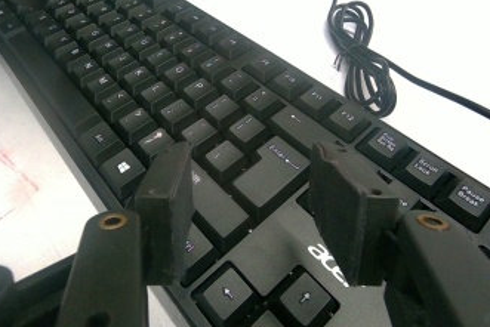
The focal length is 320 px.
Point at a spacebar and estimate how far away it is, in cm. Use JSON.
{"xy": [79, 116], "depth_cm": 16.9}
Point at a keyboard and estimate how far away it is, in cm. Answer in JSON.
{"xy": [144, 77], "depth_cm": 18.4}
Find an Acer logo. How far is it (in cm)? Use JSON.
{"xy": [319, 250], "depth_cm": 12.4}
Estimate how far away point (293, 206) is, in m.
0.14
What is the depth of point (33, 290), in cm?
6.1
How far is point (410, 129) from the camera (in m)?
0.18
